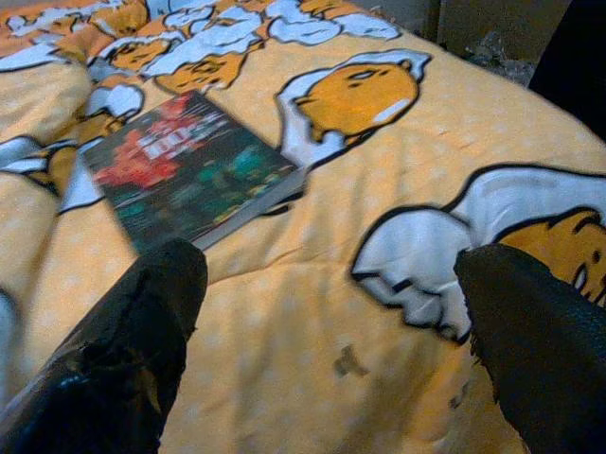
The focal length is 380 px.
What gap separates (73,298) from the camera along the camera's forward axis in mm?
244

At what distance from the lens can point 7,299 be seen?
233mm

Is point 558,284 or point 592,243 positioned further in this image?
point 592,243

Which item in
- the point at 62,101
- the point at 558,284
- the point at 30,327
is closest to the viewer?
the point at 558,284

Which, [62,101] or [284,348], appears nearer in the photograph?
[284,348]

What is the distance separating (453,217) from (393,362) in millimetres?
110

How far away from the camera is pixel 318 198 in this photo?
0.276 meters

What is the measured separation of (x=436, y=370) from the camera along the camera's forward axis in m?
0.281

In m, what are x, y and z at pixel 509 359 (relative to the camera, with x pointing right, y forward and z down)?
(0.043, 0.079, 0.028)

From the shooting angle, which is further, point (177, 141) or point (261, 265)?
point (177, 141)

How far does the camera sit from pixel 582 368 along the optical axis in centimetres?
6.1

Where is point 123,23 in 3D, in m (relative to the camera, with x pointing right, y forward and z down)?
(-0.343, 0.727, -0.380)

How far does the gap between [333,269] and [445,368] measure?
11.7 centimetres

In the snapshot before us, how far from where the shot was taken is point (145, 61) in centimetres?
55.2

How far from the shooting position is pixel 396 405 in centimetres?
28.1

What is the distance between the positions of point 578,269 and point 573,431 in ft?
0.946

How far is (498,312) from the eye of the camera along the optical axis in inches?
3.30

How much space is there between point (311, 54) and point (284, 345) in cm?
35.2

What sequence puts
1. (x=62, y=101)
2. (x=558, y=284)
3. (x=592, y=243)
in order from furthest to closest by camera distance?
(x=62, y=101) > (x=592, y=243) > (x=558, y=284)

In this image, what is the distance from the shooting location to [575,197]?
0.291m

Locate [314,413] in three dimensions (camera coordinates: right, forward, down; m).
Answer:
(0.008, 0.257, 0.129)

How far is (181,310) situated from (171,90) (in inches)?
16.66

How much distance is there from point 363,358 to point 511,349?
193mm
